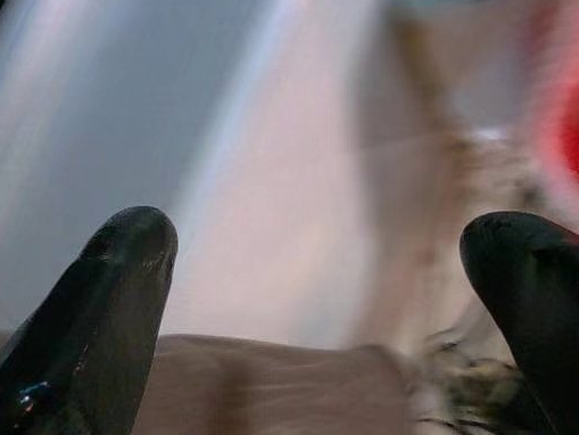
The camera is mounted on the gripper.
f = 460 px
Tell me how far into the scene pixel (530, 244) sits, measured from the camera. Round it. 0.08 meters
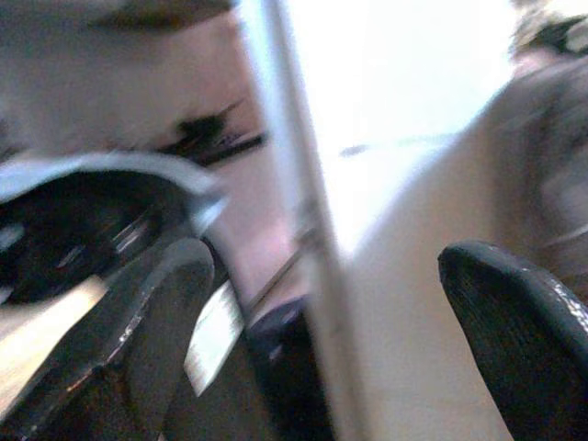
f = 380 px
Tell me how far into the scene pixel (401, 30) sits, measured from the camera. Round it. 0.27 meters
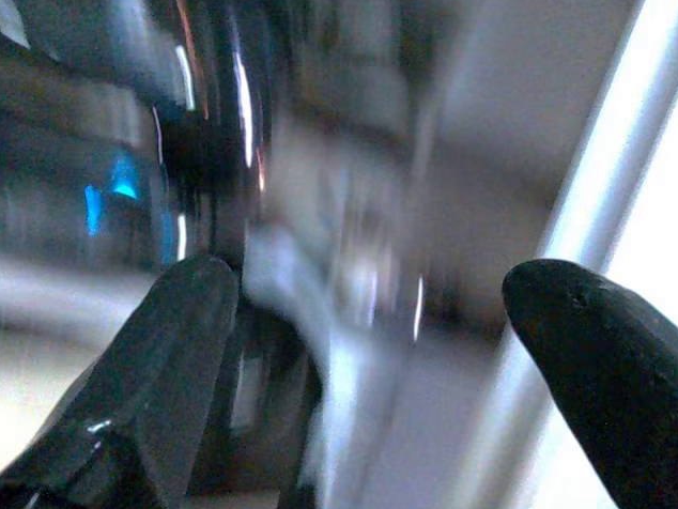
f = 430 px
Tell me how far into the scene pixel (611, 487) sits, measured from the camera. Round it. 0.07 meters
